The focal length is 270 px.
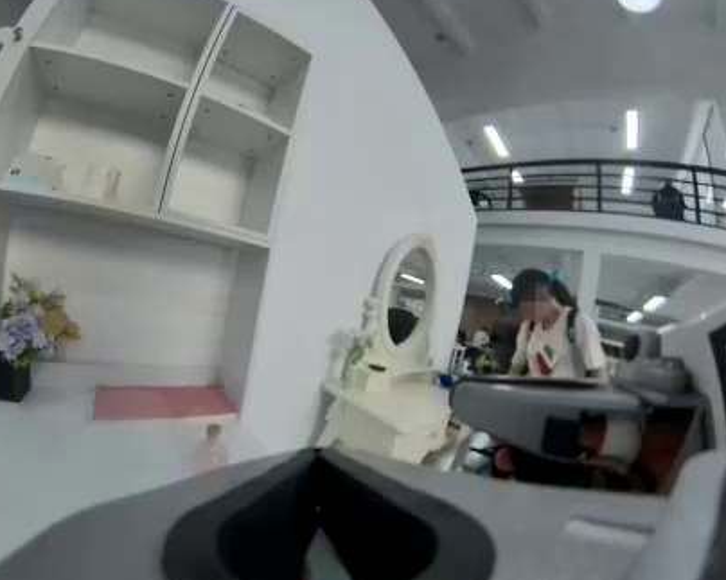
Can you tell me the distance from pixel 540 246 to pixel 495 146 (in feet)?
5.264

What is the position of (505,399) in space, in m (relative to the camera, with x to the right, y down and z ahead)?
(0.077, 0.055, 0.132)

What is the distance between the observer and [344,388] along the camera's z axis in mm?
1150

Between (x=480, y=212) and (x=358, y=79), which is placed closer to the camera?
(x=358, y=79)

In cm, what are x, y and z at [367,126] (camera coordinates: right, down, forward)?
(4.5, -76.6, 120.4)

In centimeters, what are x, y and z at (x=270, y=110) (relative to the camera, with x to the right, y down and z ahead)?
(-27.3, -59.5, 77.3)

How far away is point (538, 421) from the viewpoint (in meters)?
0.121

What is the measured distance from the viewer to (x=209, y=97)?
48.8cm

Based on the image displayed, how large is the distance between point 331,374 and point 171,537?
49.80 inches

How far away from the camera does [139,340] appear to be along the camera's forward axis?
61.2 cm

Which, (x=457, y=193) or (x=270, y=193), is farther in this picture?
(x=457, y=193)

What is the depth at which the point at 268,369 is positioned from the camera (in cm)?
96.5

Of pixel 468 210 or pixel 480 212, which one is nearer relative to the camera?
pixel 468 210

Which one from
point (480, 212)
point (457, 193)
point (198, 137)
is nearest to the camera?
point (198, 137)

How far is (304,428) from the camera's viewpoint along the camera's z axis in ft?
3.803

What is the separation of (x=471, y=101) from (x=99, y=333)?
3455mm

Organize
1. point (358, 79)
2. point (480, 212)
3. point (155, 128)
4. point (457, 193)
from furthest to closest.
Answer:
point (480, 212) → point (457, 193) → point (358, 79) → point (155, 128)

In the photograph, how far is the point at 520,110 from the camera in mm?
2474

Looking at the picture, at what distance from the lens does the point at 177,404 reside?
58.5 centimetres

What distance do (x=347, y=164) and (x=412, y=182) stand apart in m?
0.528

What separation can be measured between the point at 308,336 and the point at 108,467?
0.844 m

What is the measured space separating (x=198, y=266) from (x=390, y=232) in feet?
3.209

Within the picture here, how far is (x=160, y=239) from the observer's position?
64.1cm
